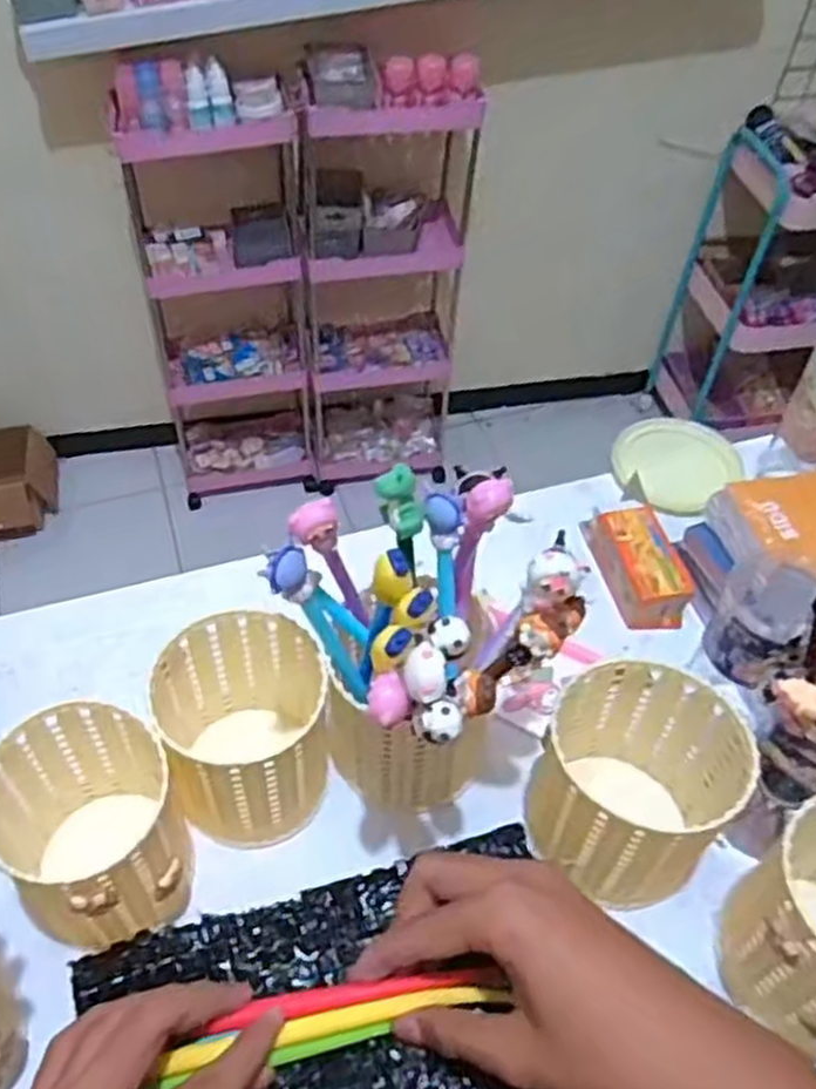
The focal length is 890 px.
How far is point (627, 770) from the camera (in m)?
0.391
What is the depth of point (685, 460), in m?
0.612
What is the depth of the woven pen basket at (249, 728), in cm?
45.5
